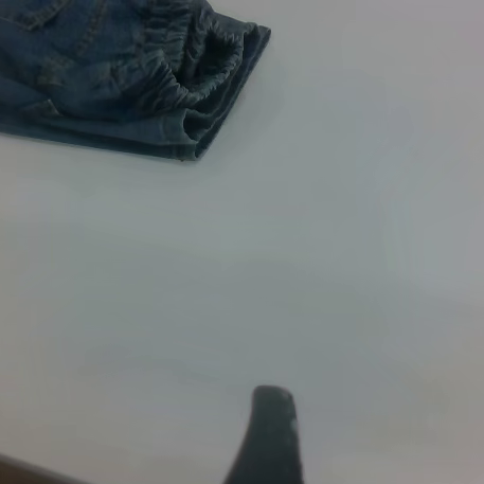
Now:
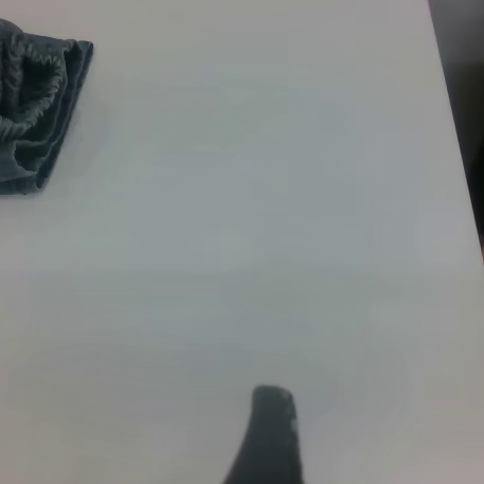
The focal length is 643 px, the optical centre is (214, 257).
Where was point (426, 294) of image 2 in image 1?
out of view
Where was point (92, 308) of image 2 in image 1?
[223, 281]
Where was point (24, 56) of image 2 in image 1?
[210, 31]
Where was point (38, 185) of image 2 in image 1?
[196, 155]
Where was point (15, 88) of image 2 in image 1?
[194, 60]
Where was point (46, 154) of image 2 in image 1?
[209, 127]
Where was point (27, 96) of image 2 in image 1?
[203, 70]
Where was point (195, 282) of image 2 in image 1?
[326, 278]
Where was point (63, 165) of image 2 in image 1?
[219, 141]
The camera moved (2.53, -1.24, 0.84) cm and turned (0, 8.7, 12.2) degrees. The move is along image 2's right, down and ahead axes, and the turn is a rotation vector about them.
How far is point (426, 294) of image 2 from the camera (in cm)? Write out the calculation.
Match in image 1: out of view, so can't triangulate
Depth ≈ 46.3 cm
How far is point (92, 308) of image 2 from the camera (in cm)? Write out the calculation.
Match in image 1: (223, 281)
Lens distortion: small
With the camera's turn undone = (223, 281) rotated by (0, -8.7, -12.2) degrees = (130, 289)
Parallax in x = 130 − 92 = 38 px
Pixels from centre = 130 − 214 = -84 px
Depth = (focal length × move right − pixels from centre × move ahead) / parallax = (643 × 2.53 − (-84) × 0.84) / 38 = (1626.79 − (-70.56)) / 38 = 1697.35 / 38 = 44.7 cm
